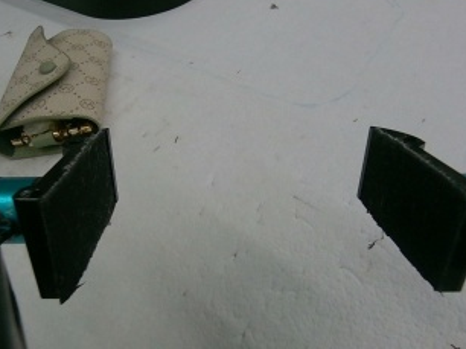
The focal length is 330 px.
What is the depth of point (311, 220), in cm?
15.5
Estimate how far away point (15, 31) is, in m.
0.307
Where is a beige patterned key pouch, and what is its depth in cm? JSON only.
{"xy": [51, 108], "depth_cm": 18.5}
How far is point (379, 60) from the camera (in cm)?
23.2
